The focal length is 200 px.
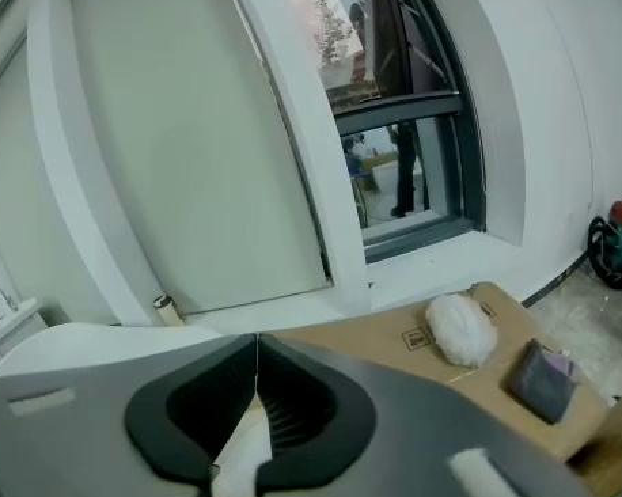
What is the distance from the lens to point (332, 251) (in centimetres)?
68.6

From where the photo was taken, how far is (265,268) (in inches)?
33.35

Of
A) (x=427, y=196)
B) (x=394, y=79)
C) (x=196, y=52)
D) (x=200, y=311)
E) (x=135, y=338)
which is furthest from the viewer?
(x=427, y=196)

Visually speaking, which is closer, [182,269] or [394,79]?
[182,269]

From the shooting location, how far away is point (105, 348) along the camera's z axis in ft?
1.811

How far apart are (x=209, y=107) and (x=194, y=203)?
0.372 metres

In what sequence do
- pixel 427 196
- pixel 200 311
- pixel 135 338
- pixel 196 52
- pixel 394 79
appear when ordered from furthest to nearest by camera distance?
1. pixel 427 196
2. pixel 394 79
3. pixel 200 311
4. pixel 135 338
5. pixel 196 52

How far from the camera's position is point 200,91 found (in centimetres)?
55.1

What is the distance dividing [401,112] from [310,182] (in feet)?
1.759

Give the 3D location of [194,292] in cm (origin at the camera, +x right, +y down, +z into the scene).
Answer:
(-54.2, 22.0, 85.7)

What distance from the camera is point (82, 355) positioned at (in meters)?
0.495

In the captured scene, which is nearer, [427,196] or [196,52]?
[196,52]

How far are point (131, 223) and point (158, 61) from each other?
71.6 centimetres

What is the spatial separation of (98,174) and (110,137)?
6.85 inches

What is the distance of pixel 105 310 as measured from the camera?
772 millimetres

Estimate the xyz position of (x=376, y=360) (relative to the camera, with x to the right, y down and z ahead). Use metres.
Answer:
(0.156, 0.249, 0.440)

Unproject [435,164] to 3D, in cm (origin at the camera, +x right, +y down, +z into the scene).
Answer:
(80.6, -50.7, 120.6)

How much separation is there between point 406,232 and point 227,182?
94.4 cm

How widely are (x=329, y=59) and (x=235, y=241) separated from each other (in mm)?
1440

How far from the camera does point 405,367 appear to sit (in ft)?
1.338

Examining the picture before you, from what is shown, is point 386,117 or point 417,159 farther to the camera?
point 417,159

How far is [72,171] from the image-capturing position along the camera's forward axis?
41.6 centimetres

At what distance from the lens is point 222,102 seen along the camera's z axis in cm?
58.1
